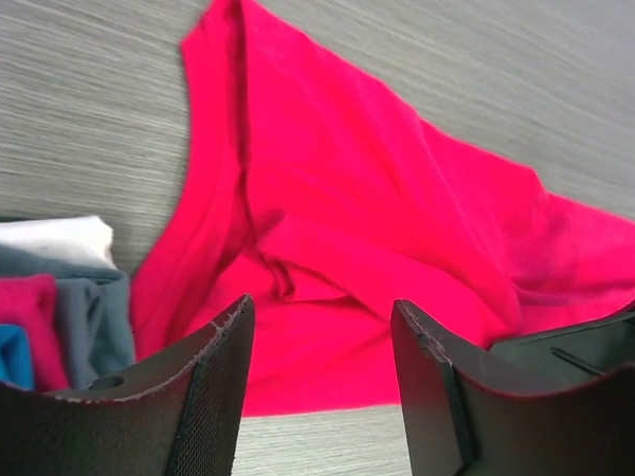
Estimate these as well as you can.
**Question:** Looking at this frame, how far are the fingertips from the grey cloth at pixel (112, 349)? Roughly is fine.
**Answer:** 4 in

